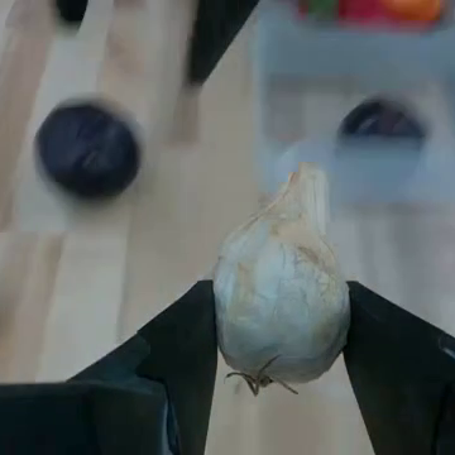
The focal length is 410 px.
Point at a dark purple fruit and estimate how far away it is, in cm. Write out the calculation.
Pixel: (87, 145)
Endpoints: (37, 150), (138, 150)
Span in pixels = 138 − 37 = 101 px
Actual span ≈ 6.2 cm
Distance = focal length × actual span ÷ span in pixels = 410 × 6.2 ÷ 101 = 25.2 cm
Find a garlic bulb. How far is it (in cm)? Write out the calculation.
Pixel: (281, 286)
Endpoints: (214, 286), (338, 273)
Span in pixels = √((338 − 214)² + (286 − 273)²) = 125 px
Actual span ≈ 3.0 cm
Distance = focal length × actual span ÷ span in pixels = 410 × 3.0 ÷ 125 = 9.8 cm
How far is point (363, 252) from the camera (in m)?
0.299
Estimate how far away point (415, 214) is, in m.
0.319
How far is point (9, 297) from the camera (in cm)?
25.7
